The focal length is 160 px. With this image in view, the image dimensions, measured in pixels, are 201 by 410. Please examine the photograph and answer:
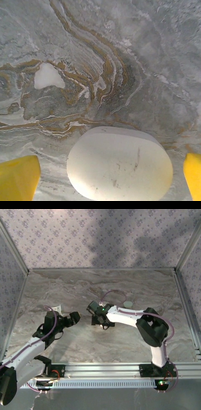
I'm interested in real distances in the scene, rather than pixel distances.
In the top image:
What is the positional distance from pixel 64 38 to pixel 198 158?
106 millimetres

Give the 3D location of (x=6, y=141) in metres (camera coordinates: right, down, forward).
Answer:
(-0.069, 0.030, 0.123)

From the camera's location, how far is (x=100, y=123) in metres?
0.114

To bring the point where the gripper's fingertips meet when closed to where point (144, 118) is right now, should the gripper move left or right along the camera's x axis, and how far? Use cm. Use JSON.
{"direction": "right", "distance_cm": 2.3}

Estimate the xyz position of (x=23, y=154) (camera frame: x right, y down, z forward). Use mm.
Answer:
(-57, 40, 123)

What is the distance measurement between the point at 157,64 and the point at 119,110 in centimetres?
3.9

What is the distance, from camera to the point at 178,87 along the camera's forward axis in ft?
0.343

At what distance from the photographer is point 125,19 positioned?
10.3cm

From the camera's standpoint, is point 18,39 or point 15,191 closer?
point 15,191

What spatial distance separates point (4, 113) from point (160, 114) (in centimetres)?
11.0

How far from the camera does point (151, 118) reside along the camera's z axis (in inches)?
4.30

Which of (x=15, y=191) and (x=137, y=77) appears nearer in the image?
(x=15, y=191)

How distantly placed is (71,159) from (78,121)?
3.0 centimetres

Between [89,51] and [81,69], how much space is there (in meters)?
0.013

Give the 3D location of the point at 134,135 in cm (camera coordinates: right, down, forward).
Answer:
(1.9, 2.0, 9.0)

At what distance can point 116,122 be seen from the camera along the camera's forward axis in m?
0.112

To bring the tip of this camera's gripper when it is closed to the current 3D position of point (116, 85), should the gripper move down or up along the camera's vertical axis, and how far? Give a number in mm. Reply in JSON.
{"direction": "up", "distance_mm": 45}

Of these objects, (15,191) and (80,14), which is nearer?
(15,191)

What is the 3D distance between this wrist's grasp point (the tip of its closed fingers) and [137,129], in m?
0.030

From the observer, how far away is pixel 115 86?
109 mm

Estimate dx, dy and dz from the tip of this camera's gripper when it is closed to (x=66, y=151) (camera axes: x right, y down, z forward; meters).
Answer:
(-0.031, 0.001, 0.026)

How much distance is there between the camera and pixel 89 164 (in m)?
0.090

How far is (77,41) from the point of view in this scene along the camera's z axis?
0.356 ft

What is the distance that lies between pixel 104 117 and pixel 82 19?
6.6 cm

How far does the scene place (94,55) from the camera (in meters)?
0.108
